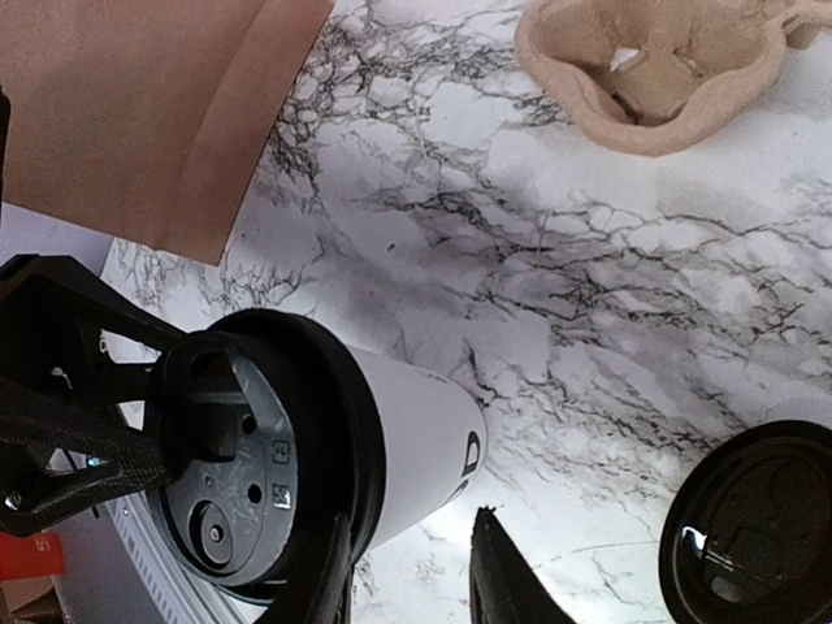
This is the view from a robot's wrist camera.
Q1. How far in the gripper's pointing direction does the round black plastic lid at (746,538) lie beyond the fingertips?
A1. 0.8 cm

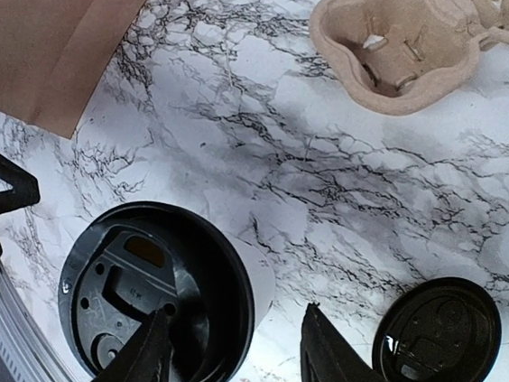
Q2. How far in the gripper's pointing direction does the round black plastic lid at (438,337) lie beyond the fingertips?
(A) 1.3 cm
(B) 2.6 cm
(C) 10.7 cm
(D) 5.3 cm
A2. B

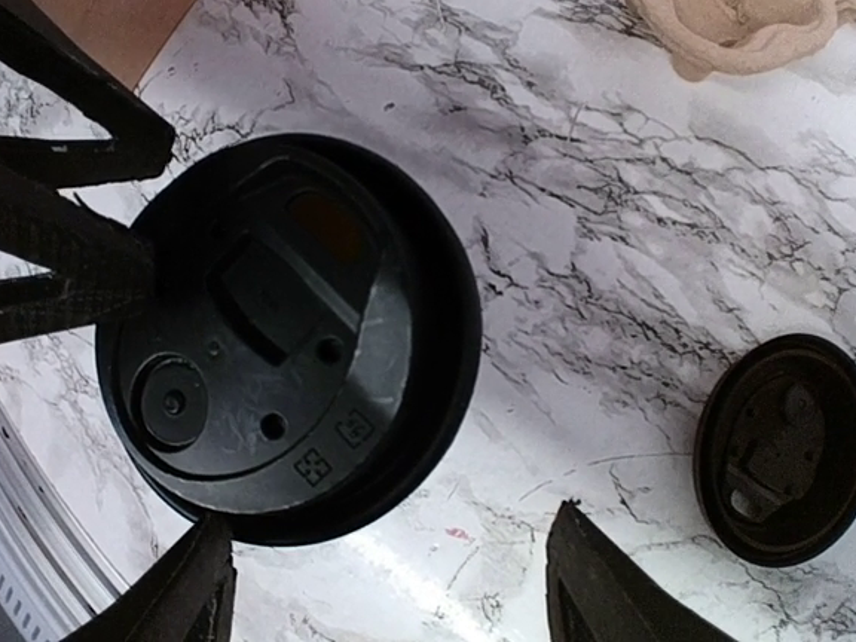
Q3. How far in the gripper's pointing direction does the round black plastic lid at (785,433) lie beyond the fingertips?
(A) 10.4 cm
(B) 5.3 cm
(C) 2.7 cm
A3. B

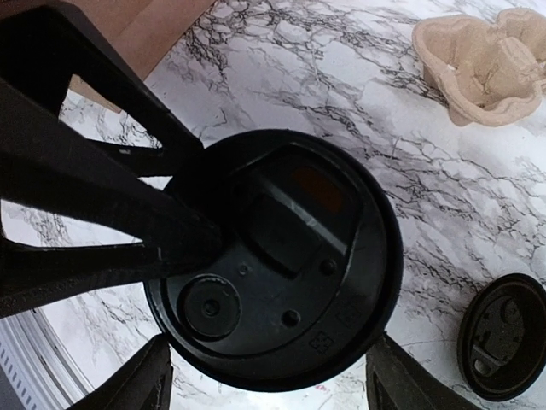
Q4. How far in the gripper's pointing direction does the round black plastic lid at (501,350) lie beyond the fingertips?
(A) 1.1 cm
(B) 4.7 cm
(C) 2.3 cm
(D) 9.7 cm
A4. C

